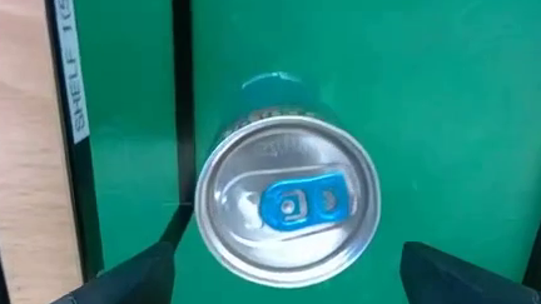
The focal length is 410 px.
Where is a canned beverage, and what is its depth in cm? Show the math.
Pixel: (288, 200)
Endpoints: (248, 278), (331, 116)
Span in the image = √((331 − 248)² + (278 − 116)²) = 182 px
Actual span ≈ 5.5 cm
Distance = focal length × actual span / span in the image = 410 × 5.5 / 182 = 12.4 cm
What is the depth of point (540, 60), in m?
0.229
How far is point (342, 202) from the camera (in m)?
0.119
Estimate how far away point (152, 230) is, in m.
0.273
